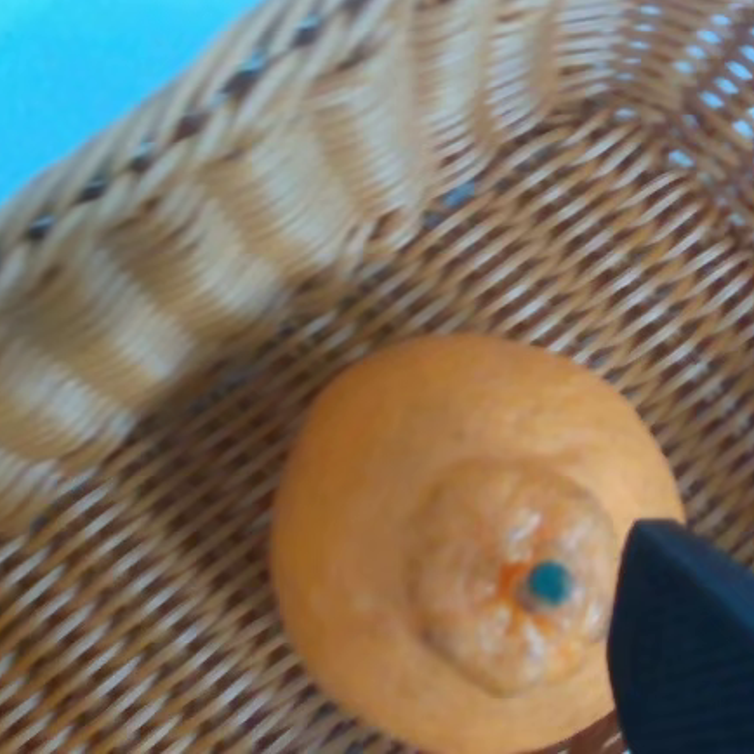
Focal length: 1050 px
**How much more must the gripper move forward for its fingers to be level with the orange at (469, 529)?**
About 4.8 cm along the axis.

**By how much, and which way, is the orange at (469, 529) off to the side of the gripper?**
From here, 3.2 cm to the right.

